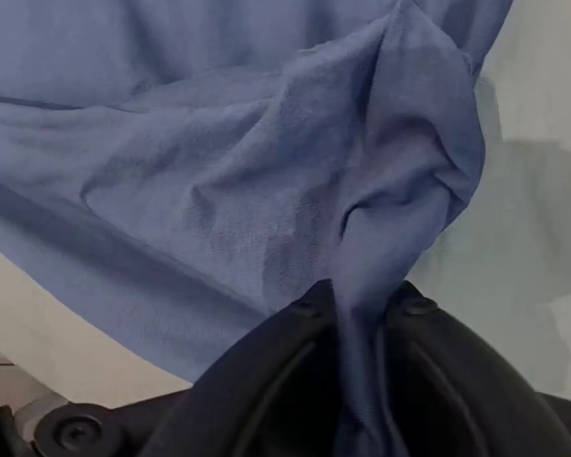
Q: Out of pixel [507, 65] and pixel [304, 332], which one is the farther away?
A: pixel [507, 65]
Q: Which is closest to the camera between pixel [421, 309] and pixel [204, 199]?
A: pixel [421, 309]
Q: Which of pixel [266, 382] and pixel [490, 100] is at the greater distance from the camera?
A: pixel [490, 100]
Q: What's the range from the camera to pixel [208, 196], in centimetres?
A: 17.9 centimeters
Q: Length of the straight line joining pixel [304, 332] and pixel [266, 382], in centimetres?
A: 1.8 centimeters
